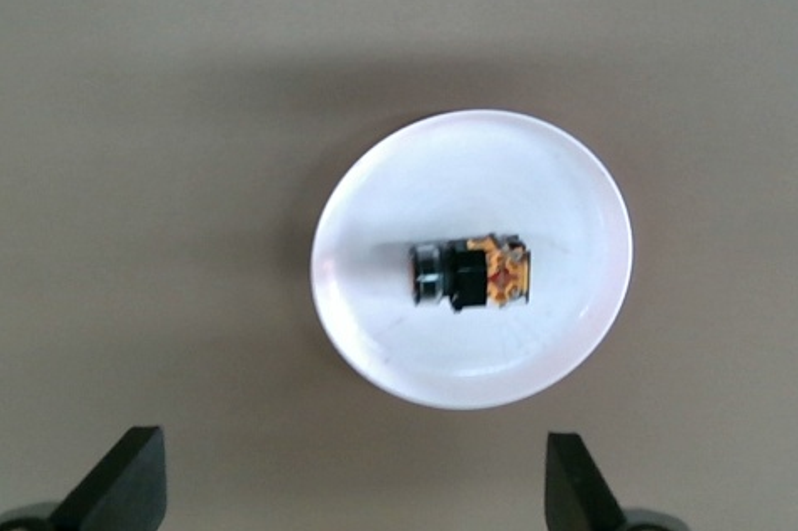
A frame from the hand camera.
If the switch near (471, 274) is the target, is a rightward correction in the camera view the wrong move?
[A] no
[B] yes
[A] no
With columns numbered from the right edge, is the column shift that would bring the plate near (568, 210) to the centre negative or positive?
[A] negative
[B] positive
[B] positive
If x were measured leftward from the right edge, which of the plate near (568, 210) and the image centre would have the higher x, the object or the centre?
[A] the object
[B] the centre
[B] the centre
